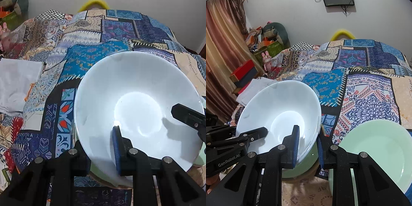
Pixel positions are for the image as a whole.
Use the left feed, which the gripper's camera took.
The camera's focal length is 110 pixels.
1. Camera distance of point 153,125 (mm)?
136 mm
2. Camera distance of point 33,131 (mm)?
193 mm
3. Camera distance of the folded white cloth near 7,85 (mm)?
384 mm
